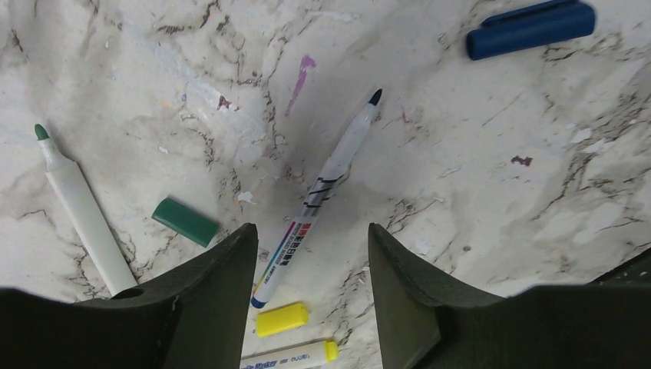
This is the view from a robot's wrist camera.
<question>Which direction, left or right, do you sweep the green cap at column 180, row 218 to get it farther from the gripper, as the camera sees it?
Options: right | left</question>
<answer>left</answer>
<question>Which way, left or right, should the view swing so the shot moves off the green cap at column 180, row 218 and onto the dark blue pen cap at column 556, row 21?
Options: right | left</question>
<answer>right</answer>
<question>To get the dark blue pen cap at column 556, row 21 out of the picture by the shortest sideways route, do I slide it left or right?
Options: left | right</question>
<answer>right</answer>
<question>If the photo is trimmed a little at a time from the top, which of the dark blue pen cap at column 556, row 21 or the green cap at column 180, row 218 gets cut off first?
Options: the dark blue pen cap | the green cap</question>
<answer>the dark blue pen cap</answer>
